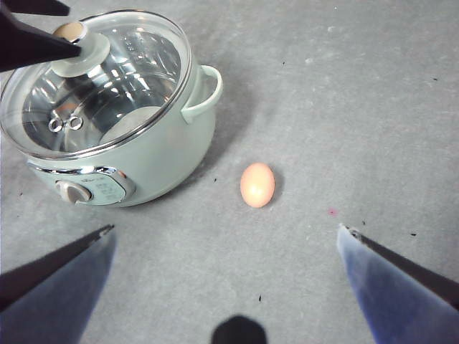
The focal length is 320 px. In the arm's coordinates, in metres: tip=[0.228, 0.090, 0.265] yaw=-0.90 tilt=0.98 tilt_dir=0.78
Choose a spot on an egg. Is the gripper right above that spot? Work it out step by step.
Egg: at (257, 179)
Spot straight below the gripper: (269, 330)
Offset right in the picture ≈ -0.004 m
Offset up in the picture ≈ 0.158 m
Picture right, in the arm's axes = (cos(yaw), sin(yaw)) = (cos(-0.90), sin(-0.90)) = (0.622, -0.783)
Picture up, in the arm's axes = (-sin(yaw), cos(yaw)) = (0.783, 0.622)
Move = offset right * picture right + offset up * picture up = -0.004 * (0.622, -0.783) + 0.158 * (0.783, 0.622) = (0.121, 0.101) m
Target = tip + move = (0.228, 0.090) + (0.121, 0.101) = (0.349, 0.191) m
Length of the move = sqrt(0.121^2 + 0.101^2) = 0.158 m
Lined up (within 0.02 m)? 0.158 >= 0.02, so no
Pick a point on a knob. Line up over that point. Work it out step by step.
Knob: at (72, 193)
Spot straight below the gripper: (269, 330)
Offset right in the picture ≈ -0.209 m
Offset up in the picture ≈ 0.130 m
Picture right, in the arm's axes = (cos(yaw), sin(yaw)) = (cos(-0.90), sin(-0.90)) = (0.622, -0.783)
Picture up, in the arm's axes = (-sin(yaw), cos(yaw)) = (0.783, 0.622)
Move = offset right * picture right + offset up * picture up = -0.209 * (0.622, -0.783) + 0.130 * (0.783, 0.622) = (-0.028, 0.245) m
Target = tip + move = (0.228, 0.090) + (-0.028, 0.245) = (0.200, 0.335) m
Length of the move = sqrt((-0.028)^2 + 0.245^2) = 0.247 m
Lined up before the move (within 0.02 m)? 0.247 >= 0.02, so no
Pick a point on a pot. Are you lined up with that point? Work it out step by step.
Pot: at (112, 123)
Spot straight below the gripper: (269, 330)
Offset right in the picture ≈ -0.218 m
Offset up in the picture ≈ 0.278 m
Picture right, in the arm's axes = (cos(yaw), sin(yaw)) = (cos(-0.90), sin(-0.90)) = (0.622, -0.783)
Picture up, in the arm's axes = (-sin(yaw), cos(yaw)) = (0.783, 0.622)
Move = offset right * picture right + offset up * picture up = -0.218 * (0.622, -0.783) + 0.278 * (0.783, 0.622) = (0.082, 0.344) m
Target = tip + move = (0.228, 0.090) + (0.082, 0.344) = (0.310, 0.434) m
Length of the move = sqrt(0.082^2 + 0.344^2) = 0.354 m
Lined up (within 0.02 m)? 0.354 >= 0.02, so no
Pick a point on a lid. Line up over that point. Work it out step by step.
Lid: at (82, 105)
Spot straight below the gripper: (269, 330)
Offset right in the picture ≈ -0.250 m
Offset up in the picture ≈ 0.285 m
Picture right, in the arm's axes = (cos(yaw), sin(yaw)) = (cos(-0.90), sin(-0.90)) = (0.622, -0.783)
Picture up, in the arm's axes = (-sin(yaw), cos(yaw)) = (0.783, 0.622)
Move = offset right * picture right + offset up * picture up = -0.250 * (0.622, -0.783) + 0.285 * (0.783, 0.622) = (0.068, 0.373) m
Target = tip + move = (0.228, 0.090) + (0.068, 0.373) = (0.296, 0.463) m
Length of the move = sqrt(0.068^2 + 0.373^2) = 0.379 m
Lined up before the move (within 0.02 m)? 0.379 >= 0.02, so no
